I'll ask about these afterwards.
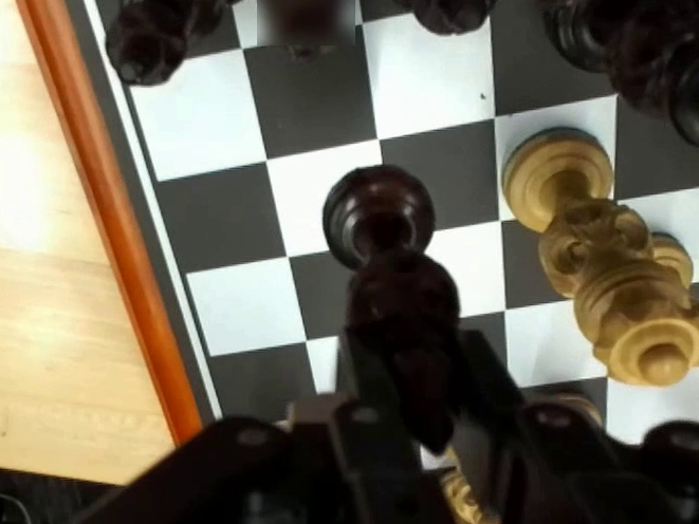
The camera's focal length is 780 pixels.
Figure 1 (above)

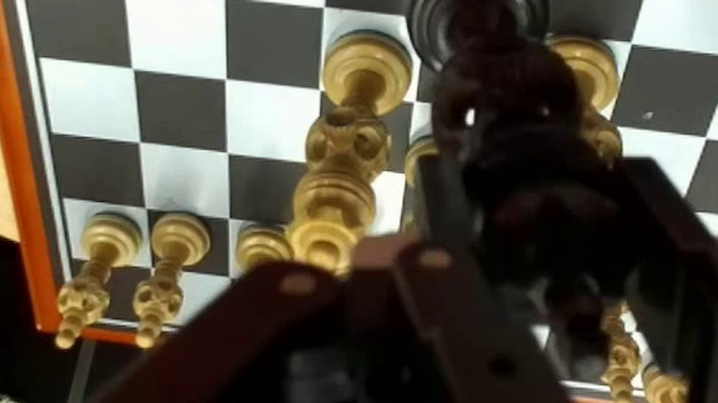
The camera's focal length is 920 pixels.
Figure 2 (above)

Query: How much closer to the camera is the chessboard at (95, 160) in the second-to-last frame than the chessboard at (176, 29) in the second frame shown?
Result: 8.7 centimeters.
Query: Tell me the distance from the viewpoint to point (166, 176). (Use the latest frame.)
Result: 41.6 centimeters.
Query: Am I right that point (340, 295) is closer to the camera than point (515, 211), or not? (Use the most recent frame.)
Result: Yes.
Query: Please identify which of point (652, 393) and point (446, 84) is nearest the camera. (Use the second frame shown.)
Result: Point (446, 84).
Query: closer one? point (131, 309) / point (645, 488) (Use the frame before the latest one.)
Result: Point (645, 488).
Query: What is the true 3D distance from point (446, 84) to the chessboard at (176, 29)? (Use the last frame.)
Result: 20.6 centimeters.
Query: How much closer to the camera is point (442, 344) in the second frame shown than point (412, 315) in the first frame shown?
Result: 6.5 centimeters.
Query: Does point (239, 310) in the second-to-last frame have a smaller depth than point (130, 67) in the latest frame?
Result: Yes.
